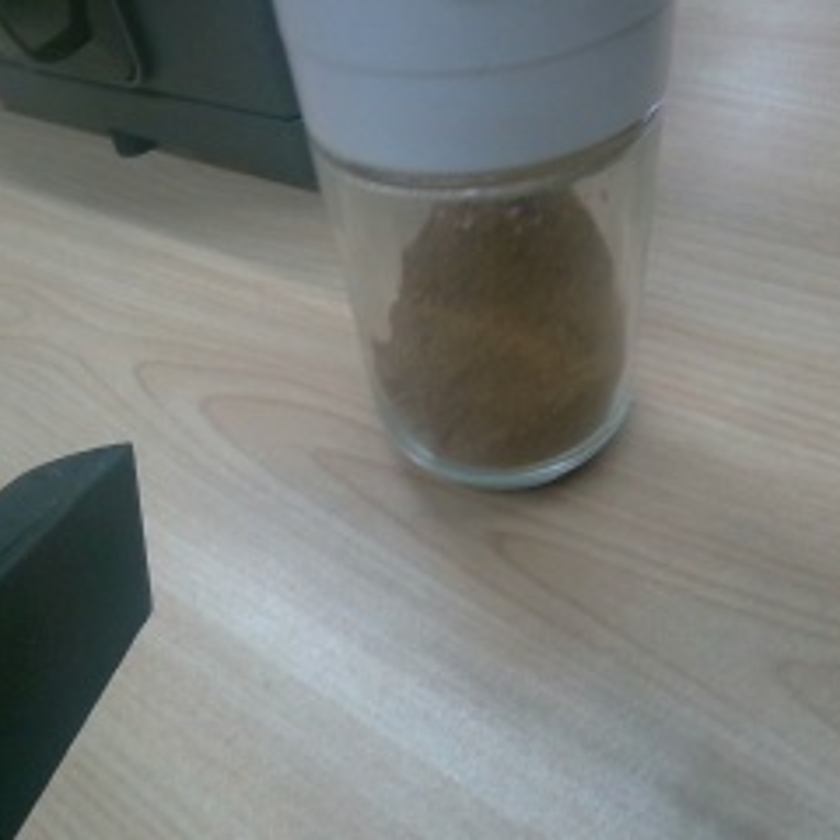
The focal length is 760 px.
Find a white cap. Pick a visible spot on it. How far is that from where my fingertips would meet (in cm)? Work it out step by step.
Where the fingertips would meet: pixel (489, 464), depth ≈ 11.2 cm
White cap: pixel (449, 85), depth ≈ 9.3 cm
Ahead = object depth - fingertip depth = 9.3 - 11.2 = -1.9 cm
Right of the fingertips ≈ -0.6 cm
Down from the fingertips ≈ -4.7 cm
Distance = √(ahead² + right² + down²) = √((-1.9)² + (-0.6)² + (-4.7)²) = 5.1 cm
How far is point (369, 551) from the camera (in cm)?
15.6
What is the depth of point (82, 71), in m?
0.274
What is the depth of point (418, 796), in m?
0.123
